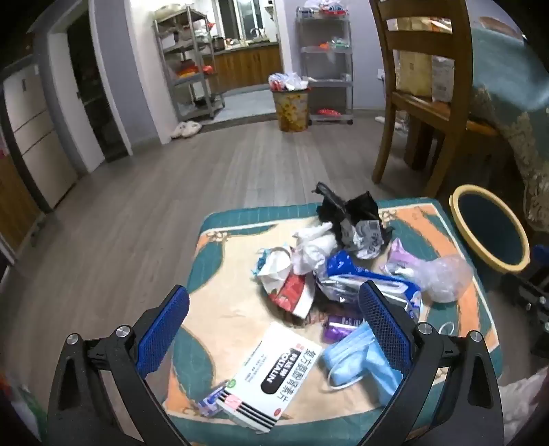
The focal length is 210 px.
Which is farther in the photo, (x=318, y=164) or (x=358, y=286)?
(x=318, y=164)

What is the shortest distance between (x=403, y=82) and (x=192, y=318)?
822mm

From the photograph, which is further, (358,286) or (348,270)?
(348,270)

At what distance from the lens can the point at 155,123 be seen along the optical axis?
1443 millimetres

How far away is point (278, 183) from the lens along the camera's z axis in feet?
2.77

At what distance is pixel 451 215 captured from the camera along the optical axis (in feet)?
1.10

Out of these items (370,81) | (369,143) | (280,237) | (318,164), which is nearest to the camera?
(280,237)

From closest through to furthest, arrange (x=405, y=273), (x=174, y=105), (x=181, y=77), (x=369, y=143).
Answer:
(x=405, y=273), (x=369, y=143), (x=181, y=77), (x=174, y=105)

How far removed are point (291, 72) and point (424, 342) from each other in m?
1.47

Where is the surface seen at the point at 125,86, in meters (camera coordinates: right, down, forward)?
(-1.254, -1.166, 1.122)

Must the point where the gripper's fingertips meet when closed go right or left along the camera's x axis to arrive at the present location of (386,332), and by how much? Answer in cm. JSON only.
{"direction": "right", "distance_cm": 4.8}

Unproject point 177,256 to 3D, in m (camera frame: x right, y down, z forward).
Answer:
(-0.333, 0.101, 0.656)

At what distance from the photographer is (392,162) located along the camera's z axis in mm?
880

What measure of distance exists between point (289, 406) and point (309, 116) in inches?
58.99

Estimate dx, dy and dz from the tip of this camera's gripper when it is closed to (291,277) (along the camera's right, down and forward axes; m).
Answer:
(0.021, 0.032, 0.138)

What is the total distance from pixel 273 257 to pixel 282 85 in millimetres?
1183

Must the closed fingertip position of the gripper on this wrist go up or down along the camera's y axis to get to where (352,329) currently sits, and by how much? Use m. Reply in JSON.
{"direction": "down", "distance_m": 0.089}

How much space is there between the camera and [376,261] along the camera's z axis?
309mm

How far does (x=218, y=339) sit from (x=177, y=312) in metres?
0.20

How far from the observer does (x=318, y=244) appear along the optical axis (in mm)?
282

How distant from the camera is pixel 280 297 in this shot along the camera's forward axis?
0.25 metres

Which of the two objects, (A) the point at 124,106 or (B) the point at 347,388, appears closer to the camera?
(B) the point at 347,388

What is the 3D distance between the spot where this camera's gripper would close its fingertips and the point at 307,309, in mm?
146

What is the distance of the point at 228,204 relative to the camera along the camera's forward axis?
2.609ft

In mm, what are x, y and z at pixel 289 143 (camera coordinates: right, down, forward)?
(73, -447, 1079)

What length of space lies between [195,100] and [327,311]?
2333 mm

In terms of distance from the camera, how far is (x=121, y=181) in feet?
3.69
